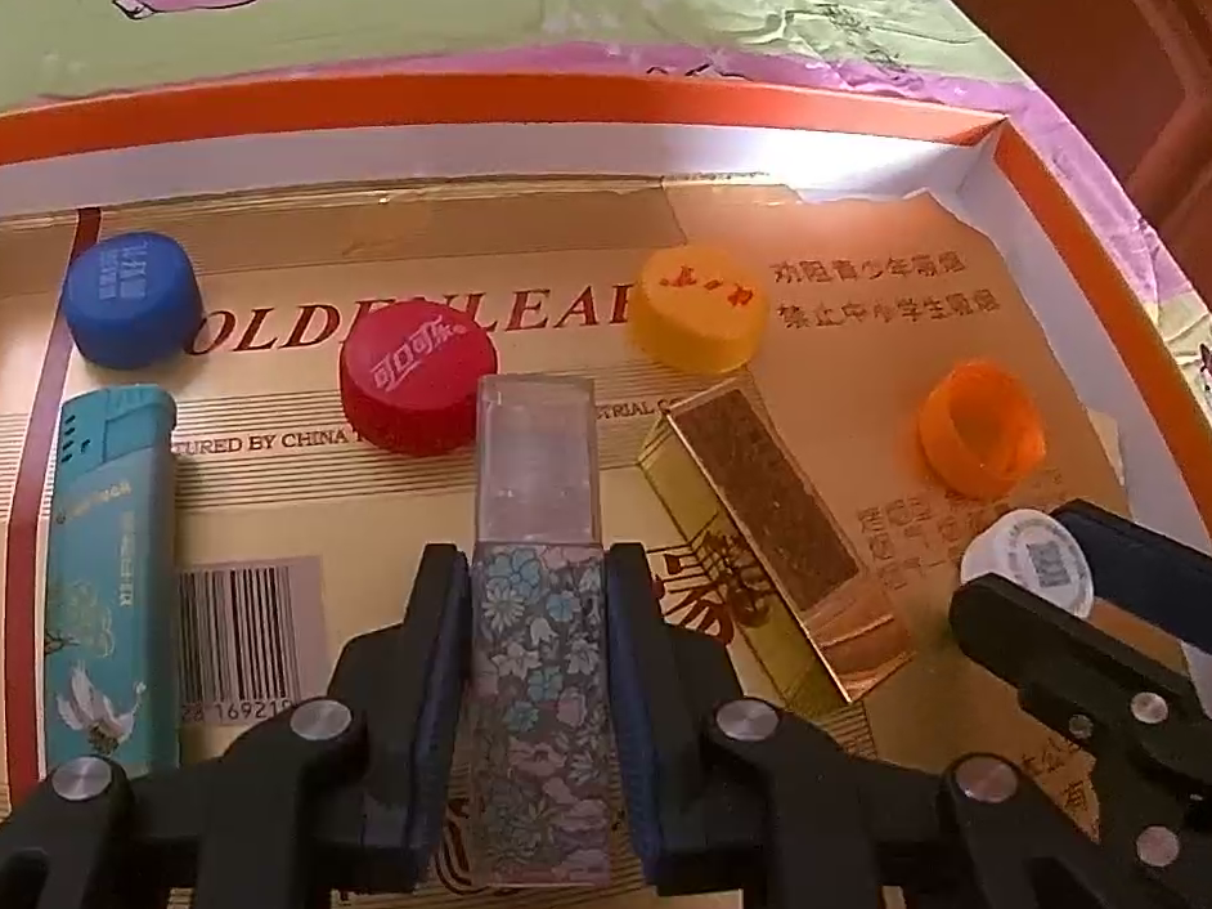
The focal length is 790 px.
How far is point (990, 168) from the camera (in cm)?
21.2
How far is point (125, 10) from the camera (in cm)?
23.3
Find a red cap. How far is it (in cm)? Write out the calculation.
Pixel: (416, 356)
Edge pixels: (388, 448), (438, 303)
Apparent span = √((438 - 388)² + (448 - 303)²) = 153 px
True span ≈ 2.9 cm
Depth = focal length · true span / apparent span = 790 · 2.9 / 153 = 15.0 cm
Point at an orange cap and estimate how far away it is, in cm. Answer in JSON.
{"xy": [981, 420], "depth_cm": 15.8}
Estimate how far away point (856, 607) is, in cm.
11.8
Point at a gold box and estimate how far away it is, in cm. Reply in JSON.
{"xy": [808, 605], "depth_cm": 11.7}
